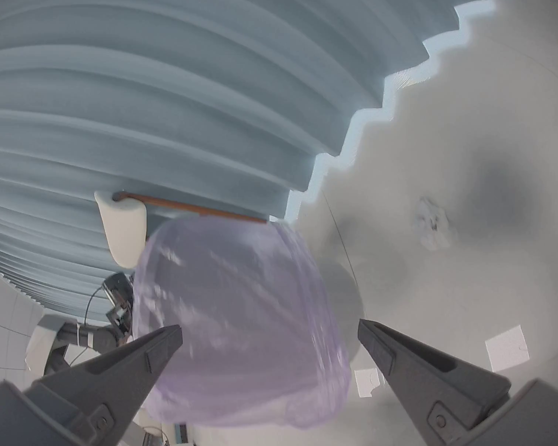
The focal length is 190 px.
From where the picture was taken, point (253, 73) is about 18 inches away.
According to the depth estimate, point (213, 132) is 23 inches from the camera.
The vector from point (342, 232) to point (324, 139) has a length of 13 inches.
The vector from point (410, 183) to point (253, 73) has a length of 20 inches.
